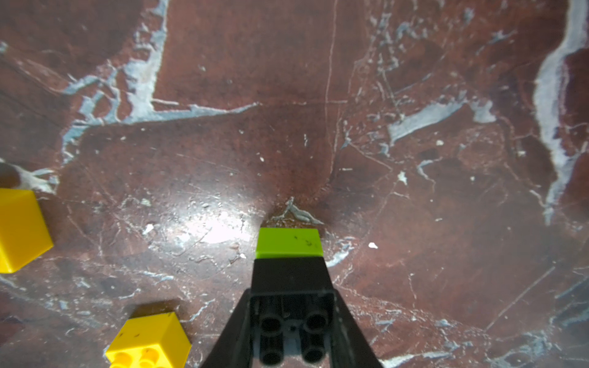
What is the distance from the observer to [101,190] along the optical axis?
0.103 metres

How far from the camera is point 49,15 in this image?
0.078m

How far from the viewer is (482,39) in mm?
85

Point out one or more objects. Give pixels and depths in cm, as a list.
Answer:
- black-and-green stub (290, 270): 8.5 cm

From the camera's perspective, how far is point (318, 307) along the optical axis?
0.246ft

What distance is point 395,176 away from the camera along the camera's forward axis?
0.345 ft

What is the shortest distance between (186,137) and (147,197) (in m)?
0.038

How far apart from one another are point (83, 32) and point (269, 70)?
7.3 centimetres

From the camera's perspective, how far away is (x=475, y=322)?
145 mm

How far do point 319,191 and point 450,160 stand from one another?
2.64 inches

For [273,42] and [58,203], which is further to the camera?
[58,203]

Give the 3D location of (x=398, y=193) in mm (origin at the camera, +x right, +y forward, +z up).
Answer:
(57, 108, -6)

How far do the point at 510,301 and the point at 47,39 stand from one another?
0.924 feet

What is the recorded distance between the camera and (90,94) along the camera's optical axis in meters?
0.088

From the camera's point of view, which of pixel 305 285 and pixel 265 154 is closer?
pixel 305 285

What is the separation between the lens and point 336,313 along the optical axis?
0.252 ft

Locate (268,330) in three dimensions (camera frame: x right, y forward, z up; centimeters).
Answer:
(-0.8, 7.3, -4.9)
